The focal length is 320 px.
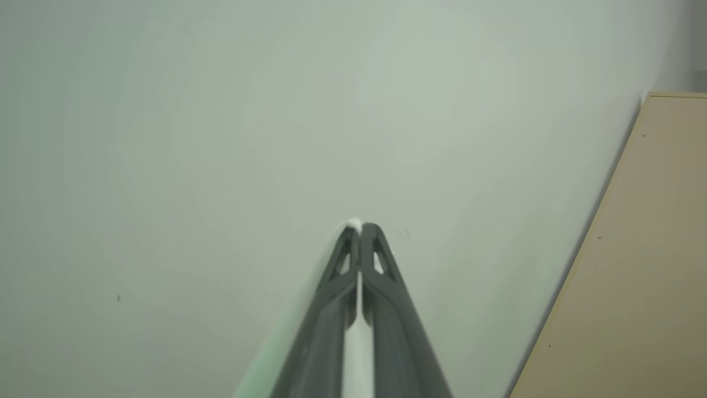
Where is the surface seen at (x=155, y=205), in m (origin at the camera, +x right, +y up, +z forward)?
(-0.277, -0.009, 0.434)

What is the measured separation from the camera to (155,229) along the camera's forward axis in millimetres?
438

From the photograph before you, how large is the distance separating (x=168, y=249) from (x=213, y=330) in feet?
0.531

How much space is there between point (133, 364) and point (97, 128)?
34.2 cm

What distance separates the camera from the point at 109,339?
1.377 feet

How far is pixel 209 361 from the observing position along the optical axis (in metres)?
0.512

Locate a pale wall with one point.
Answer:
[200,141]

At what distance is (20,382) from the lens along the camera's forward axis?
14.11 inches

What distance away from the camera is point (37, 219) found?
1.189ft

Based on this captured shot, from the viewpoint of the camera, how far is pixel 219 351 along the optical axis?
520 millimetres

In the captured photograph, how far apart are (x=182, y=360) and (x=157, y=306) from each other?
0.356ft

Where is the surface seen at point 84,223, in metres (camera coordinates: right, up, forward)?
(-0.347, -0.031, 0.392)

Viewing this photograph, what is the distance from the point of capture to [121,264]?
16.55 inches

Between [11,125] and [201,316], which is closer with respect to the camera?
[11,125]

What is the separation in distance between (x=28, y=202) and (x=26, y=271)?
3.36 inches

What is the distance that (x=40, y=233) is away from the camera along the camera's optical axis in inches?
14.40

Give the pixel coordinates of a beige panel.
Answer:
[684, 270]

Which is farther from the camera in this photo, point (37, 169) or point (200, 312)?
point (200, 312)
